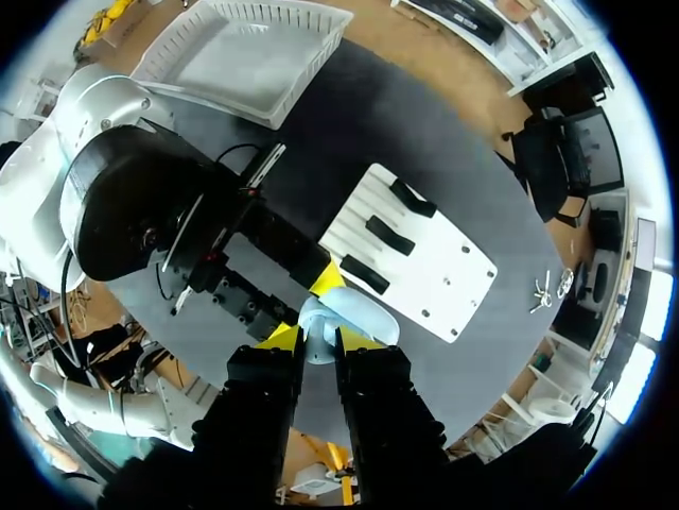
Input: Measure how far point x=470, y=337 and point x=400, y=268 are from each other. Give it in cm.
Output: 22.4 centimetres
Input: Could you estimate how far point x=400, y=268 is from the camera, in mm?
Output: 314 millimetres
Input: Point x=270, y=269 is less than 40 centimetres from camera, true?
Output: yes
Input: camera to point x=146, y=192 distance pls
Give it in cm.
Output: 6.8 centimetres
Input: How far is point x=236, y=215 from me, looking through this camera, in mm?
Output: 107 millimetres
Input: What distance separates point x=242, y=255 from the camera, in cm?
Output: 30.8 centimetres
